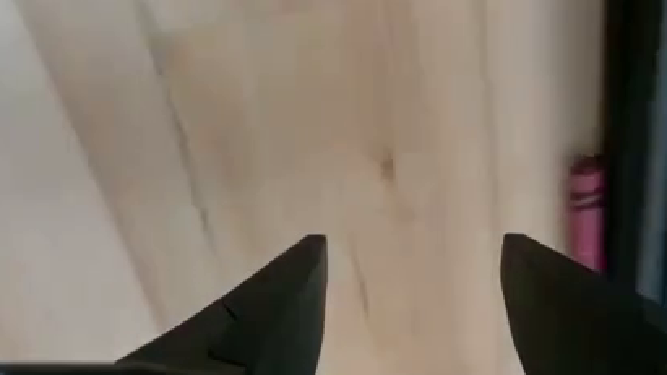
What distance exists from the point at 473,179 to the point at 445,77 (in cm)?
3.1

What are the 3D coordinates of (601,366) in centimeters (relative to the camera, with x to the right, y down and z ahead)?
(3.6, 2.4, 6.9)

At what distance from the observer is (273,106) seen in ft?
0.39

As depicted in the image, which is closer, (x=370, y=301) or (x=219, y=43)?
(x=219, y=43)

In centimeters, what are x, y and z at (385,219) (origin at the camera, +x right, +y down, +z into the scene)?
(1.4, 0.9, 14.1)

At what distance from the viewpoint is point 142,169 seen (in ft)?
0.39

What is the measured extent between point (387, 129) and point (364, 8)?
30 millimetres

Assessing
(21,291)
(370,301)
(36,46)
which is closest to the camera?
(36,46)

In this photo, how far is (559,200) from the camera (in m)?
0.15

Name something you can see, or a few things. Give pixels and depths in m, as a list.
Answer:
- pink crayon (585, 210): 0.143 m

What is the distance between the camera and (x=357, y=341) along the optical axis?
156mm

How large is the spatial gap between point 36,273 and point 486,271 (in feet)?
0.39

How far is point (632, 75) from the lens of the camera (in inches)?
4.99

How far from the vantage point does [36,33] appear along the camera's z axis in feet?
0.34

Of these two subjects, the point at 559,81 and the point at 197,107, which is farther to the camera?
the point at 559,81

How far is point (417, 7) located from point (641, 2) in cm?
5.3

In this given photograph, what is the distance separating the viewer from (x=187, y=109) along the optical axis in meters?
0.12

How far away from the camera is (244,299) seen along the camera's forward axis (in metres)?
0.08
